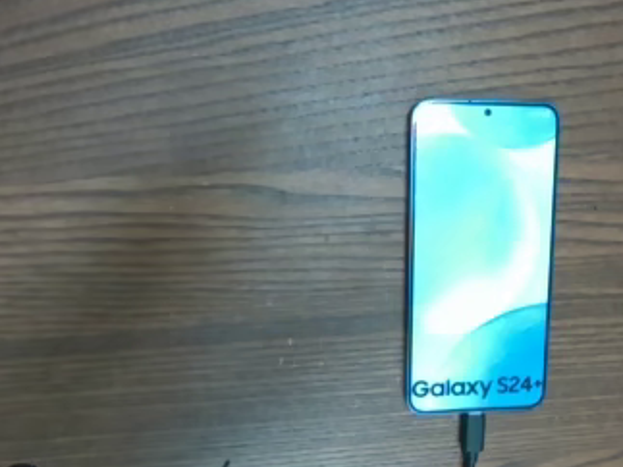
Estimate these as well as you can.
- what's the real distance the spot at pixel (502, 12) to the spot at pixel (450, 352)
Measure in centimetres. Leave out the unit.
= 17
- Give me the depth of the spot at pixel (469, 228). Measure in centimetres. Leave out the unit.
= 31
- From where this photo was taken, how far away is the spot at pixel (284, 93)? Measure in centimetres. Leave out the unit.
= 31
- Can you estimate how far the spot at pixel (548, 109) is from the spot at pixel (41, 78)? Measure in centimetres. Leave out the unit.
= 24
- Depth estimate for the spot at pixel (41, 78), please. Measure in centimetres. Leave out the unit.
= 30
